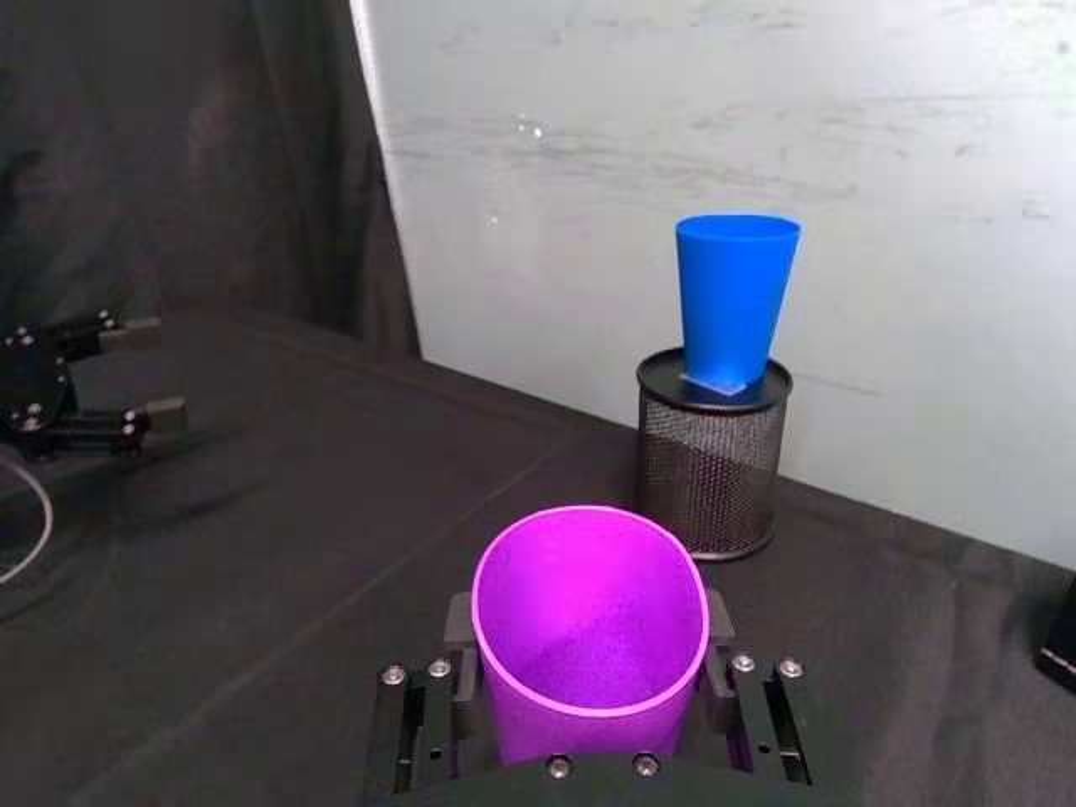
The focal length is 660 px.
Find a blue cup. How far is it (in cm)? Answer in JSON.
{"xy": [733, 256], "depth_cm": 31.9}
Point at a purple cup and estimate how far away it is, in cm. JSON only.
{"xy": [589, 597], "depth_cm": 16.7}
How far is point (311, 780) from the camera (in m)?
0.27
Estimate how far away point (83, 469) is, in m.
0.49
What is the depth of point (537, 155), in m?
0.81
